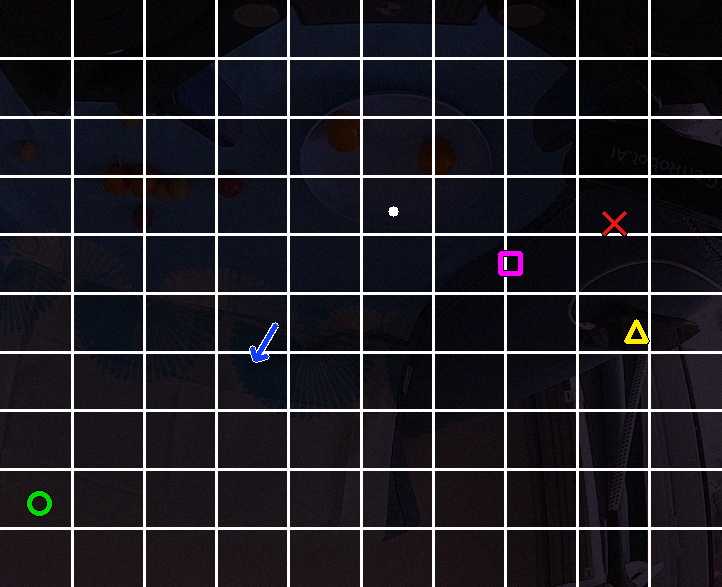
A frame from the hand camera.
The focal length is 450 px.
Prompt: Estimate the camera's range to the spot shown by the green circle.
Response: 22 in

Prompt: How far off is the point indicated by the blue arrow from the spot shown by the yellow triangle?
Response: 23 in

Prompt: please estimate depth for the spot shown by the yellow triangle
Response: 17 in

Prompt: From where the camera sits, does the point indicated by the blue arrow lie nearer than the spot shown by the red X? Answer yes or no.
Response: no

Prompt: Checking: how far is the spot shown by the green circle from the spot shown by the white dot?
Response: 30 in

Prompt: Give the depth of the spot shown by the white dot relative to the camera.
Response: 21 in

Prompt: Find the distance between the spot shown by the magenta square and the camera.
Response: 22 in

